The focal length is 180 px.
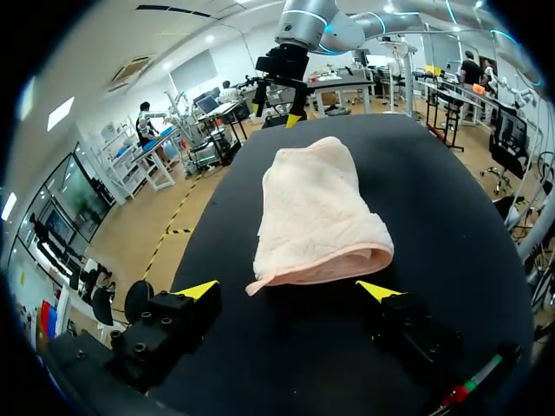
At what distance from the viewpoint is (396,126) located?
49.3cm

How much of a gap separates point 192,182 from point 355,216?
2538 mm

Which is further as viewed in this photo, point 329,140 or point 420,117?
point 420,117

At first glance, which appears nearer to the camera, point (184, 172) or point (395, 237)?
point (395, 237)

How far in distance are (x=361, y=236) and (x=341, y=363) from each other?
153mm

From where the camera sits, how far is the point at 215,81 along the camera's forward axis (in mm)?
3510

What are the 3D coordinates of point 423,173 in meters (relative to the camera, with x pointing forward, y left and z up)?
(0.316, -0.308, 0.092)

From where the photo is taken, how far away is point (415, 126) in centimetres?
47.0

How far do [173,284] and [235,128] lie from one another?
368.0 cm

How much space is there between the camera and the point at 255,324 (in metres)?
0.210

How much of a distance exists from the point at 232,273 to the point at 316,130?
519 mm

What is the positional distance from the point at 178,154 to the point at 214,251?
356.8cm

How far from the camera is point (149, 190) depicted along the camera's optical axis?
2.757 meters

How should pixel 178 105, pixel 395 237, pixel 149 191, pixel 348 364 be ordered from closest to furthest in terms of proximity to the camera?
pixel 348 364
pixel 395 237
pixel 178 105
pixel 149 191

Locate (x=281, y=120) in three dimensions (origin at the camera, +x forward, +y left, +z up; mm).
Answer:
(1656, 36, 933)

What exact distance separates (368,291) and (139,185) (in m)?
4.410

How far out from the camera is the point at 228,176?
1.641 ft

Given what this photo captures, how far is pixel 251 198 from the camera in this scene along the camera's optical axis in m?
0.398

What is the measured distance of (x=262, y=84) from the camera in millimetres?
334

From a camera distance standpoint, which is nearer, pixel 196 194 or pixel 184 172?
pixel 196 194

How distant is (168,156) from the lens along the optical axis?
10.057 feet

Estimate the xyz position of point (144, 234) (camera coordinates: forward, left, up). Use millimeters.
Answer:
(1814, 1774, -246)

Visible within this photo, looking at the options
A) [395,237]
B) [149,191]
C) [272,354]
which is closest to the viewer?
[272,354]
